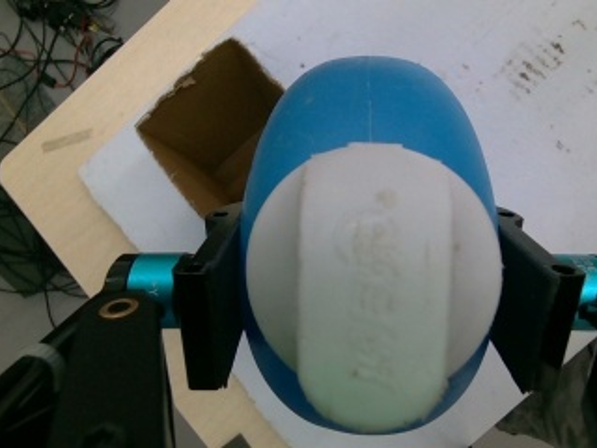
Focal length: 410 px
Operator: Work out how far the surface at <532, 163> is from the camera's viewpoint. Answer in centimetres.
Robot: 39.9 centimetres
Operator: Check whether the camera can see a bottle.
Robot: Yep
